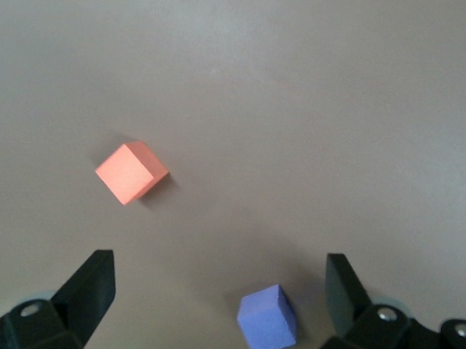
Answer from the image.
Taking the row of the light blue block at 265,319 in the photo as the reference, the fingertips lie above it.
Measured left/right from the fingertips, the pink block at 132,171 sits 14.1 centimeters left.
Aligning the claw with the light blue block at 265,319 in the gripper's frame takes 3.9 centimeters right and 20.5 centimeters down.
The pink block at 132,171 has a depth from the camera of 48.6 centimeters.
